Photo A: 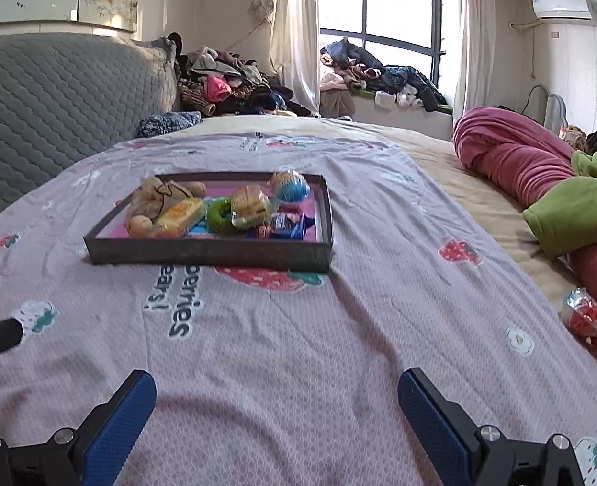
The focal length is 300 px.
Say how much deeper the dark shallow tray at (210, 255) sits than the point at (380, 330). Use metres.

0.096 m

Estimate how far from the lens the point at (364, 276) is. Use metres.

0.291 m

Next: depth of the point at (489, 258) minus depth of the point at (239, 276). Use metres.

0.060 m

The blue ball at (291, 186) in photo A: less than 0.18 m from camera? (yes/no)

no

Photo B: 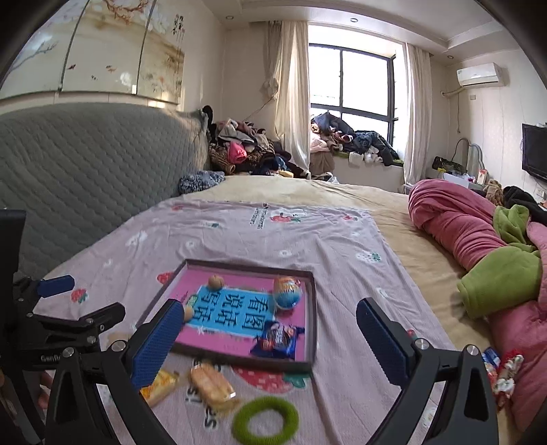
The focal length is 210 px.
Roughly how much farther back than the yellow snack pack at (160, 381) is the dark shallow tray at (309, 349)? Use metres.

0.090 m

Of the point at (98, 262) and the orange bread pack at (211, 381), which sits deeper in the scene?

the point at (98, 262)

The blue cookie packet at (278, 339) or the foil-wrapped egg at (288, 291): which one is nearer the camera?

the blue cookie packet

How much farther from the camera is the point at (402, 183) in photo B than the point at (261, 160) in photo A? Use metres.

1.860 m

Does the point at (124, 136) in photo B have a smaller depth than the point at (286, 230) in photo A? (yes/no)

no

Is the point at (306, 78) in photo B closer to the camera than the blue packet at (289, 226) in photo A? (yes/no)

no

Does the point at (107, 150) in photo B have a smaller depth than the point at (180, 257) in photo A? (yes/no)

no

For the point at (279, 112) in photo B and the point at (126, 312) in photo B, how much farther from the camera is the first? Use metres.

1.892 m

